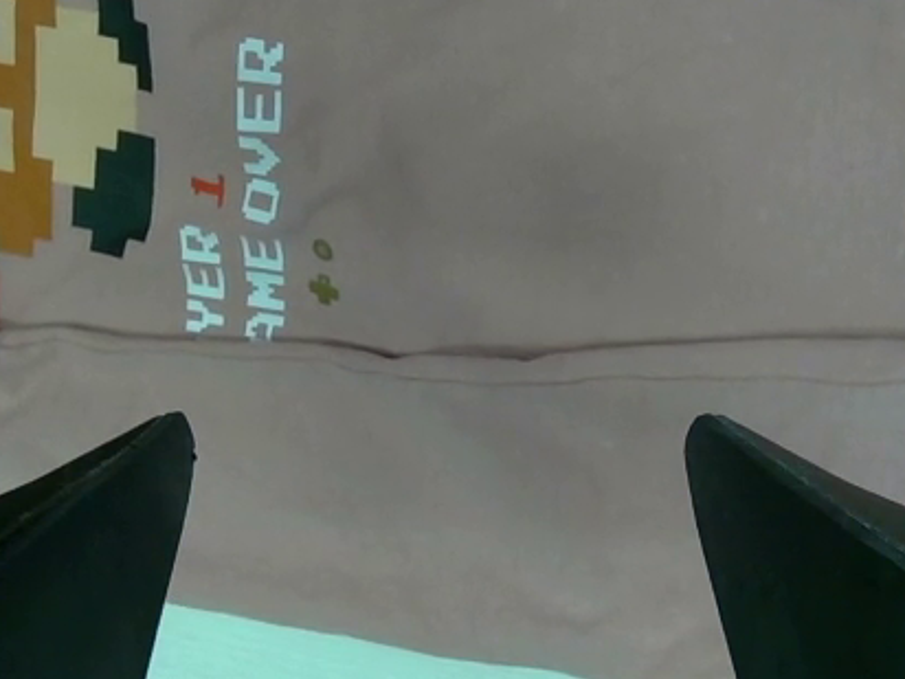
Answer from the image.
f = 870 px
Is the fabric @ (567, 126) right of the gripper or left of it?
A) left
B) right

B) right

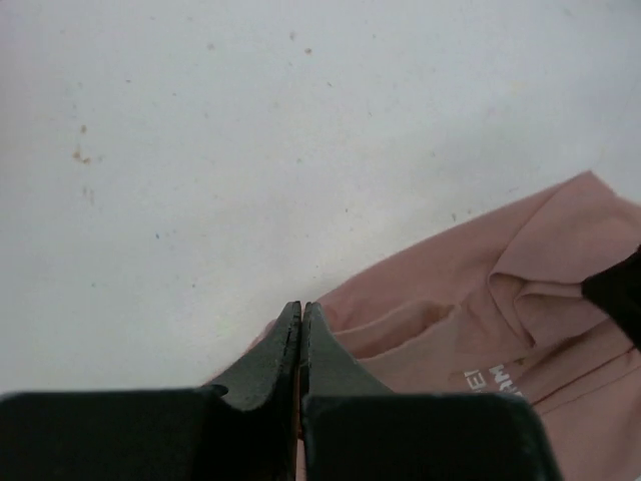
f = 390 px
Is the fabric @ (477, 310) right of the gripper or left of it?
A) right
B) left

A) right

